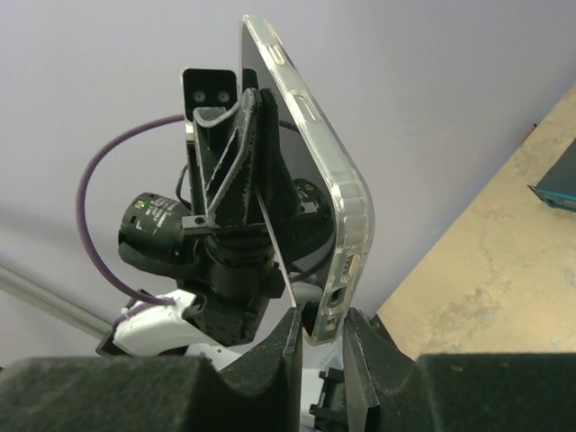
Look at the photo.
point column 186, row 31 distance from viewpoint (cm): 65
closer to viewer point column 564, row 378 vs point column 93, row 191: point column 564, row 378
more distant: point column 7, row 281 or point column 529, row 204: point column 7, row 281
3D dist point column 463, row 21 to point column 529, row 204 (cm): 35
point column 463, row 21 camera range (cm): 67
